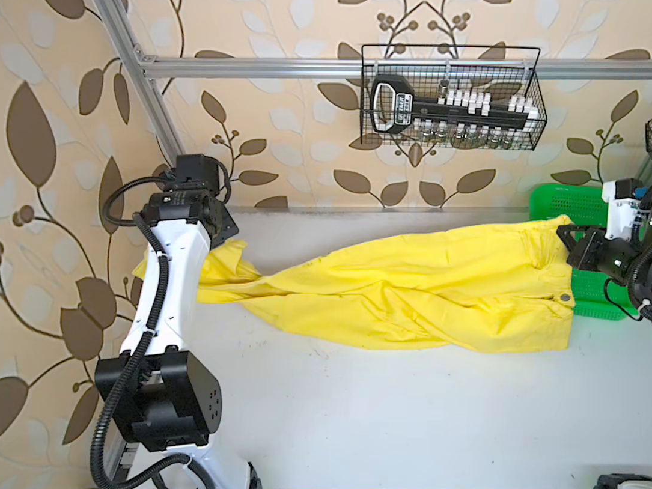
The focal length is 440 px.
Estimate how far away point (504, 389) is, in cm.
92.3
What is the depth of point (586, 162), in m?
1.141
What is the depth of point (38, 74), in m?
0.697
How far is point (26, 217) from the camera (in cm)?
67.0
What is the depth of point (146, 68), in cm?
92.8
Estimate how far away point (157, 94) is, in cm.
98.8
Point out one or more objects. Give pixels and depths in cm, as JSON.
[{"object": "black tool with white pegs", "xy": [395, 106], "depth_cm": 85.7}]
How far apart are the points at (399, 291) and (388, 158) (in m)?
0.369
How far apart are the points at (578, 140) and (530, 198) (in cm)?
18.0
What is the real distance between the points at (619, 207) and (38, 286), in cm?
91.1
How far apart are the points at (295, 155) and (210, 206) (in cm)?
56.7
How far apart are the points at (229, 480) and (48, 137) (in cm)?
61.5
